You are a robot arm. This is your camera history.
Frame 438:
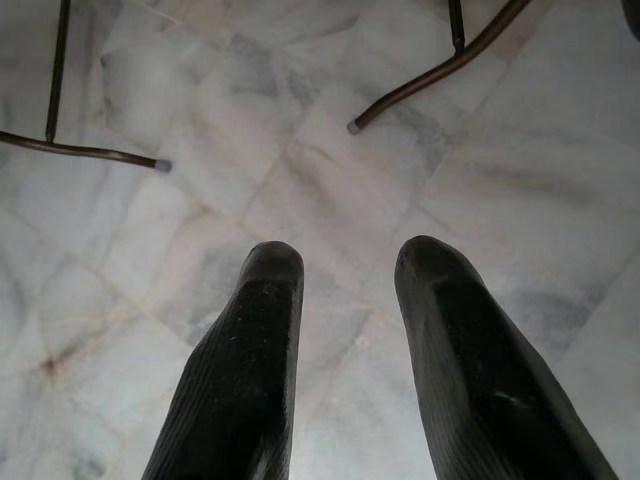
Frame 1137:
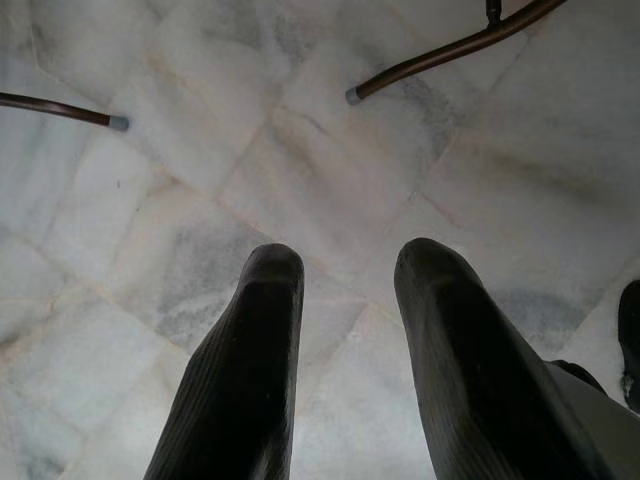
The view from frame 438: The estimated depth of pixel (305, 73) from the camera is 84 cm.
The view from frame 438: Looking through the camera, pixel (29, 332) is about 91 cm away.
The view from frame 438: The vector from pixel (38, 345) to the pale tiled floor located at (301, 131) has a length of 74 cm.
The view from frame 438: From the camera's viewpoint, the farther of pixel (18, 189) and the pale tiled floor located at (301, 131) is pixel (18, 189).
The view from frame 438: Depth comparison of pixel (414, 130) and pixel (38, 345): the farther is pixel (38, 345).
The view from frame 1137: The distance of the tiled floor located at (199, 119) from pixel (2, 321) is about 53 cm.
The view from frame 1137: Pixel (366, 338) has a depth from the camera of 65 cm.
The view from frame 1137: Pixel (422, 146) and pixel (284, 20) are 33 cm apart.
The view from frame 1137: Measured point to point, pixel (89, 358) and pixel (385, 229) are 57 cm apart.
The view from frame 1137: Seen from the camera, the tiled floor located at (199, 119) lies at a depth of 71 cm.
